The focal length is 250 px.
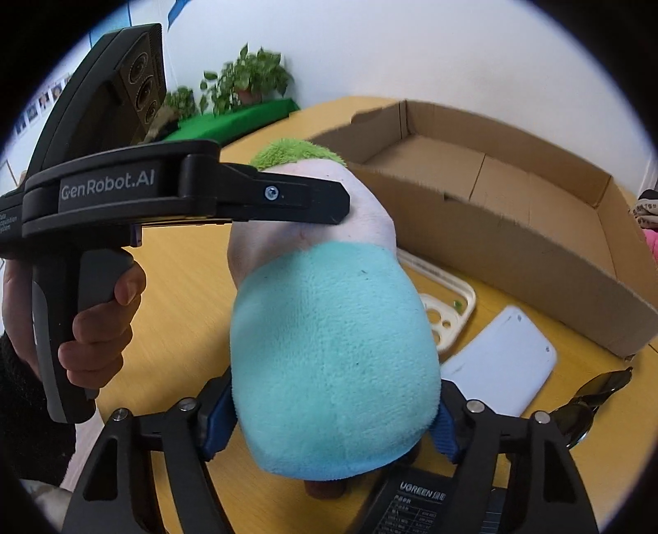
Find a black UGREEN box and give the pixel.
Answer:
(423, 496)

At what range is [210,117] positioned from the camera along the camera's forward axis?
1.106m

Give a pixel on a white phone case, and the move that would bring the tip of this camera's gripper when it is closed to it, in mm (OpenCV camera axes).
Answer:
(501, 362), offset (116, 17, 10)

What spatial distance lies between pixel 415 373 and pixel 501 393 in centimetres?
10.3

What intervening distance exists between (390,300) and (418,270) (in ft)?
0.494

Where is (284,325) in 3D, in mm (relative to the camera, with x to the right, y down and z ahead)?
(-16, 14, 87)

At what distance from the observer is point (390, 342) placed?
3.19 inches

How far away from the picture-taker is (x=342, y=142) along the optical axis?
0.307m

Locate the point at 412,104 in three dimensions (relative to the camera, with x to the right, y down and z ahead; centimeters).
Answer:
(16.3, -36.1, 38.9)

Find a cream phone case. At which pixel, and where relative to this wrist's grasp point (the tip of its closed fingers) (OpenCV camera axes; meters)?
(452, 311), offset (0.101, -0.014, 0.064)

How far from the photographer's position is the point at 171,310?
0.233 metres

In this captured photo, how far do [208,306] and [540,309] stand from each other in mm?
327

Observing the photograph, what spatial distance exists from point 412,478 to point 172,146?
161mm

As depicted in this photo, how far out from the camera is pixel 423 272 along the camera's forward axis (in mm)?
225

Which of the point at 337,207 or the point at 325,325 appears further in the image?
the point at 337,207

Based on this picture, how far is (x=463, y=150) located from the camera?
388mm

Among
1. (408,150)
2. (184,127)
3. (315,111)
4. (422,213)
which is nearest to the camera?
(422,213)

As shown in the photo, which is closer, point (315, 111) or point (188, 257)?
point (188, 257)

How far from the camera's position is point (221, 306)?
0.228 metres

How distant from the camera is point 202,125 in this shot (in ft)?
3.162
